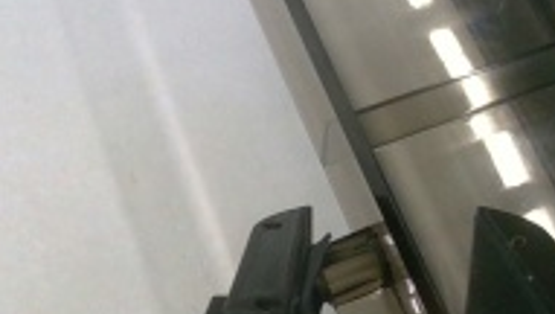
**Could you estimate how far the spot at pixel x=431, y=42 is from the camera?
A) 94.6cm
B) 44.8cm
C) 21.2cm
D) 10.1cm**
C)

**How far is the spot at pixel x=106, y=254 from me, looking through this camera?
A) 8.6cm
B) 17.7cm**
B)

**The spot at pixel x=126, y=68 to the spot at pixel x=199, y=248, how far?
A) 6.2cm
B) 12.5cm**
A)

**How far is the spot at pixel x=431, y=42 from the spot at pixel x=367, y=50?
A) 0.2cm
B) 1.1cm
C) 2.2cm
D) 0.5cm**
C)

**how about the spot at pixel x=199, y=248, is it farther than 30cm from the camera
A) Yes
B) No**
B)

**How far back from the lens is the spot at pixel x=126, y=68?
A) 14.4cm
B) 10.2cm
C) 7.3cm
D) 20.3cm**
D)

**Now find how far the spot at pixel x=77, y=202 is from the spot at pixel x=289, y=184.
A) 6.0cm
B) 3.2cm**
A)

